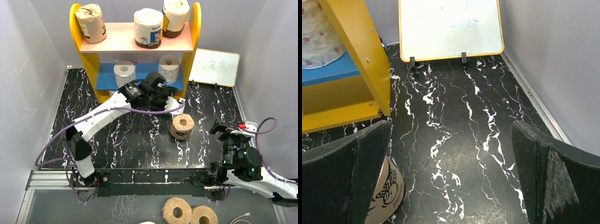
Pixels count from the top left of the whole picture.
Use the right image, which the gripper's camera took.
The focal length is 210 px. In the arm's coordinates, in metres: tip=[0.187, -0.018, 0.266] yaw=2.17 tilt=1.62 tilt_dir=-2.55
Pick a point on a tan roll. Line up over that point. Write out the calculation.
Tan roll: pixel (390, 193)
Where the gripper would land: (469, 214)
Error right in the image ≈ -0.116 m
Error up in the image ≈ 0.020 m
Image right, in the arm's axes = (cos(yaw), sin(yaw)) = (cos(2.17), sin(2.17)) = (-0.564, 0.826)
Image up, in the arm's axes = (-sin(yaw), cos(yaw)) = (-0.826, -0.564)
Move = error right × image right + error up × image up = -0.116 × (-0.564, 0.826) + 0.020 × (-0.826, -0.564) = (0.049, -0.107) m
New position = tip + move = (0.187, -0.018) + (0.049, -0.107) = (0.236, -0.125) m
Distance to move = √(0.049² + (-0.107)²) = 0.118 m
Already lined up (within 0.02 m)? 0.118 ≥ 0.02, so no
